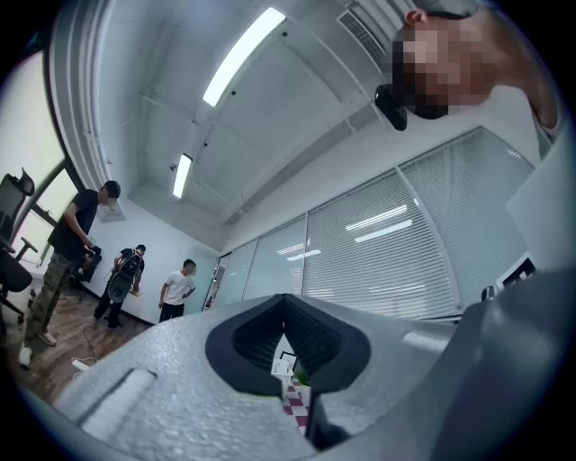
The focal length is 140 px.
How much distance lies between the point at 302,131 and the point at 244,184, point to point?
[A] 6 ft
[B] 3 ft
A
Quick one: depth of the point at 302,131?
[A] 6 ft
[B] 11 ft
A
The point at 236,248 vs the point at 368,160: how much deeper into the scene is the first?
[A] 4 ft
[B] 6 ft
B
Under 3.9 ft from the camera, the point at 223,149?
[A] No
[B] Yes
A
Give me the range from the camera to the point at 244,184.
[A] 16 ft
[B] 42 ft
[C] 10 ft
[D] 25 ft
C
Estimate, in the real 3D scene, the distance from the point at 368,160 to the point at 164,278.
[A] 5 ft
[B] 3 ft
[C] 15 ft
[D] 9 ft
C
